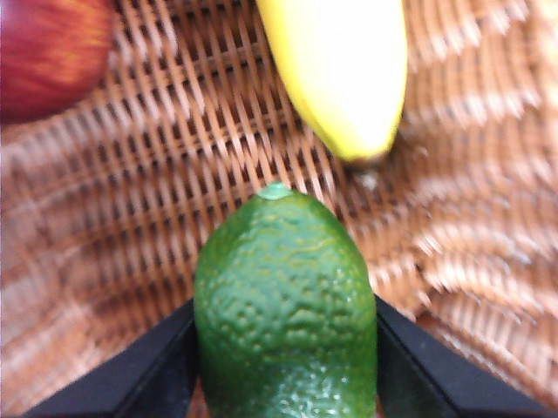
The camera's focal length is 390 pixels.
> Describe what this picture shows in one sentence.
A dark gripper is around a shiny green object, over a brown woven basket that also holds a yellow object and a round red one.
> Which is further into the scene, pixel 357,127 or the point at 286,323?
Pixel 357,127
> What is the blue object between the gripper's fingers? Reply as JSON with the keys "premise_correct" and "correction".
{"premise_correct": false, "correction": "The object between the gripper's fingers is green, not blue; it is shiny and rounded."}
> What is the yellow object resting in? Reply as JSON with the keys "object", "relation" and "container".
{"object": "yellow object", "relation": "in", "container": "brown woven basket"}
